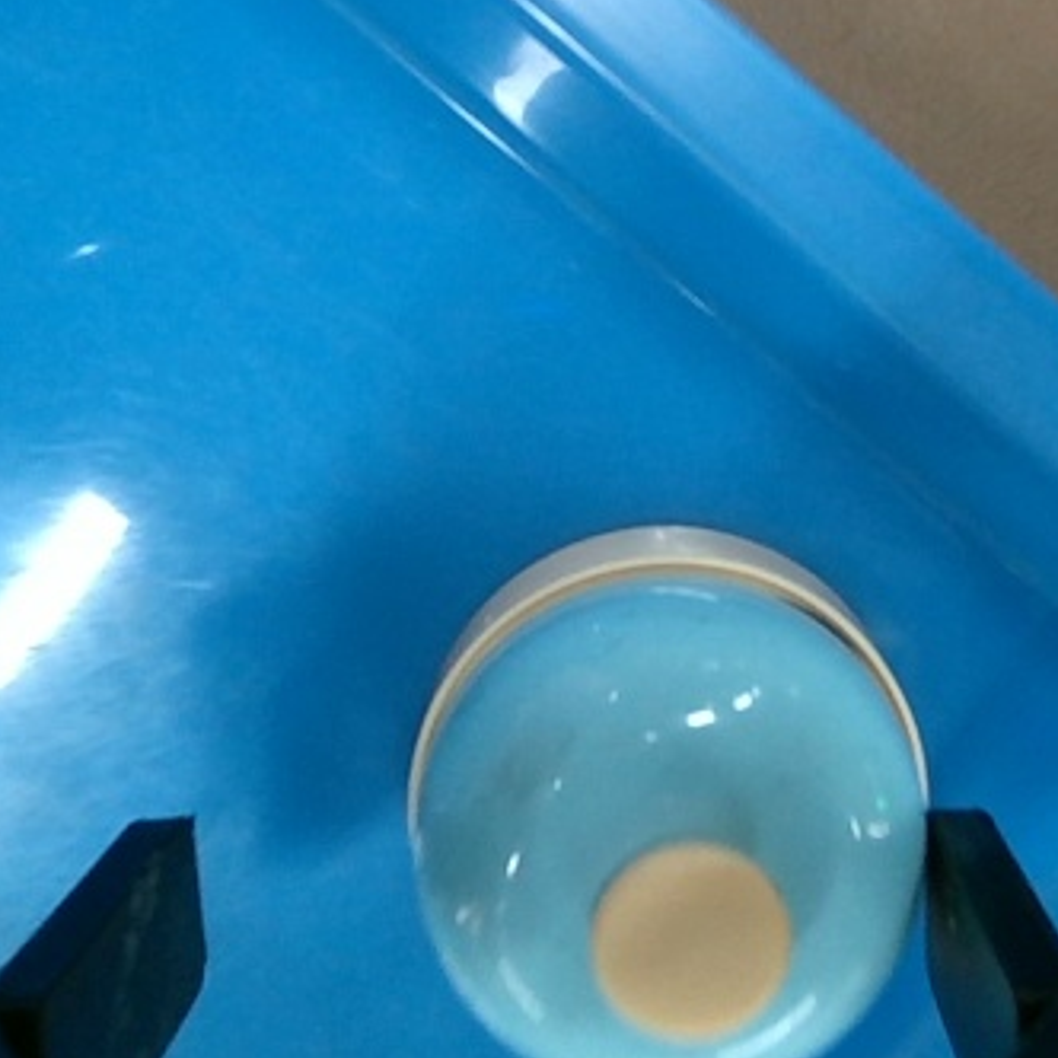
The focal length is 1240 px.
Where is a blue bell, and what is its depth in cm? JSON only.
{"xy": [670, 865], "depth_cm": 12.5}
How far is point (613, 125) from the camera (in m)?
0.133
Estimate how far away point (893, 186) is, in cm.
12.7
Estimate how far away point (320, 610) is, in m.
0.158
